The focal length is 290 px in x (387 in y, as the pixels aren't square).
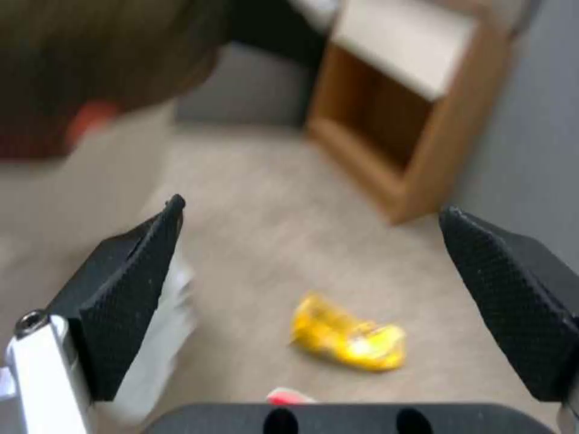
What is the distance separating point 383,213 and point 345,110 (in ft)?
1.304

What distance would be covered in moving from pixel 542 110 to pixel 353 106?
545mm

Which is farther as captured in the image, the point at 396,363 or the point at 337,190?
the point at 337,190

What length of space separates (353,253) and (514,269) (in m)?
0.527

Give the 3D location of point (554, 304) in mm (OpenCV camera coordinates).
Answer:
(65, 16, 72)

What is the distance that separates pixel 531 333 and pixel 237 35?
81.6cm

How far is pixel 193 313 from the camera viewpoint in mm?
382

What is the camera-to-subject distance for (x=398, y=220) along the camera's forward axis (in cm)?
77.7

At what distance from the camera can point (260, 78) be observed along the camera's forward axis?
0.874m

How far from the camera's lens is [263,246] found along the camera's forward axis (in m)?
0.521

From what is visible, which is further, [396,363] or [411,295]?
[411,295]

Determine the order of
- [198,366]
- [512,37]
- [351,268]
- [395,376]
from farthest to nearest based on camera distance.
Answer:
[512,37]
[351,268]
[395,376]
[198,366]

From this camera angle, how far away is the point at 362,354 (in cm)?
40.7

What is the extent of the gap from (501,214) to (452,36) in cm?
46.5

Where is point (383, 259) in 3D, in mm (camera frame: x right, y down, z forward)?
(197, 68, 629)

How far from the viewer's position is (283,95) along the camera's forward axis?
37.84 inches

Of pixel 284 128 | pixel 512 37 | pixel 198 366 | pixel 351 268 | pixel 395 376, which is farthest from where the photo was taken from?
pixel 284 128

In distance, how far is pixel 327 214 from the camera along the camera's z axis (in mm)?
678

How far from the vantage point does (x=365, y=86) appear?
42.11 inches

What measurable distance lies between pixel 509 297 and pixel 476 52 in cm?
71.9

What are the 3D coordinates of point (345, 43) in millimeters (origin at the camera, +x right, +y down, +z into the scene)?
(164, -399, 894)

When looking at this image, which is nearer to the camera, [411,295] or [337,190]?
[411,295]

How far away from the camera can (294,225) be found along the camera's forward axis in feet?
1.964
